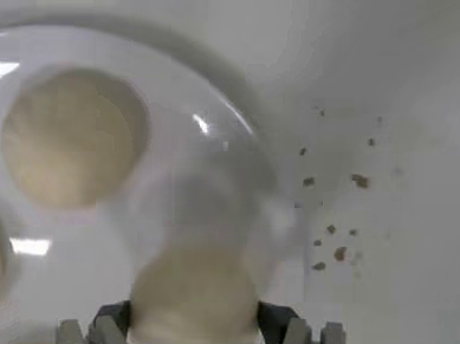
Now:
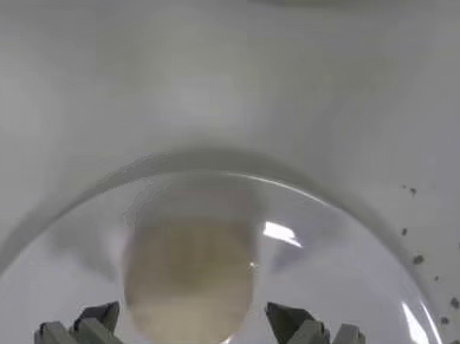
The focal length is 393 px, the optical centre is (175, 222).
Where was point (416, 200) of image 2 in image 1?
[322, 124]
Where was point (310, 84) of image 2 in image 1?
out of view
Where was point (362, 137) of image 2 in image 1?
[284, 48]
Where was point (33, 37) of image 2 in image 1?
out of view
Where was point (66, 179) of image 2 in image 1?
out of view
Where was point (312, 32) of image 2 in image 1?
out of view
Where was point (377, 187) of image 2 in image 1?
[287, 102]
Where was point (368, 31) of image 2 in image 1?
out of view
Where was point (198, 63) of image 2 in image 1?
out of view
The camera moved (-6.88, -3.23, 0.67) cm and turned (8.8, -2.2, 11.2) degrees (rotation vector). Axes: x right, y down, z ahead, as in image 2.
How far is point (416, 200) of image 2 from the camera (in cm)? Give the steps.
In image 1: (322, 124)
Lens distortion: small
With the camera's turn undone = (322, 124) rotated by (-8.8, 2.2, -11.2) degrees = (319, 158)
Disparity in x = 319 - 416 = -97 px
Pixels from centre = 319 - 175 = 144 px
Depth = (focal length * move right - pixels from centre * move ahead) / disparity = (393 * (-6.88) - 144 * 0.67) / (-97) = (-2703.84 - 96.48) / (-97) = -2800.32 / (-97) = 28.9 cm
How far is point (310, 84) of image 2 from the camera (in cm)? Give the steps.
In image 1: out of view, so can't triangulate
Depth: about 28.5 cm
